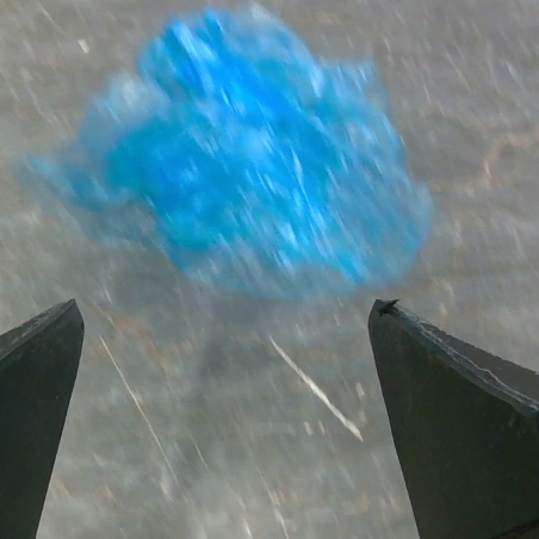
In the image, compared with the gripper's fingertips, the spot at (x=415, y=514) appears lower.
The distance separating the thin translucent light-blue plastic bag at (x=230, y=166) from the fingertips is 8 centimeters.
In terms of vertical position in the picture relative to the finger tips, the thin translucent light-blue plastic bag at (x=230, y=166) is further up.
